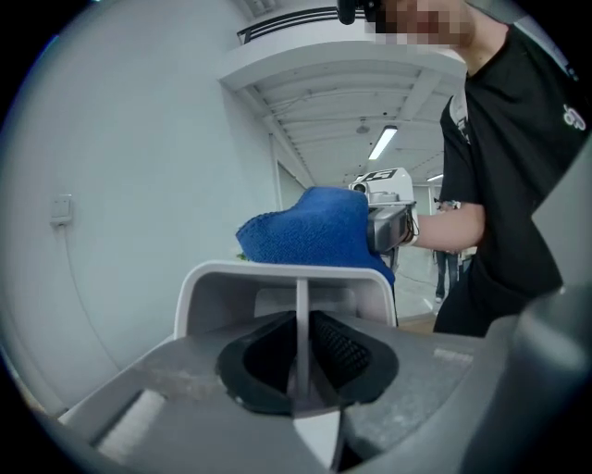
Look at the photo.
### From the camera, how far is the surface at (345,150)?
2508 millimetres.

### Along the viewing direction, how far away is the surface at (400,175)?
147 millimetres.

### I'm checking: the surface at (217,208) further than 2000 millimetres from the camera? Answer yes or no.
No.

